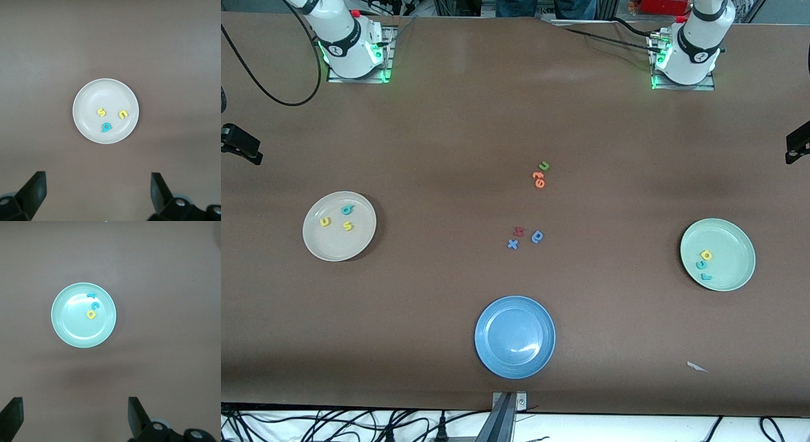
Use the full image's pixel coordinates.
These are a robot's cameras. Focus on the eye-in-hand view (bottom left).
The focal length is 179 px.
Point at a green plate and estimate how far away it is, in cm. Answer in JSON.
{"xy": [65, 324], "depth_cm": 56.4}
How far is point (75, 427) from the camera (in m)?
0.616
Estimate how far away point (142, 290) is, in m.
0.549
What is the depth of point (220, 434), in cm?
60.0
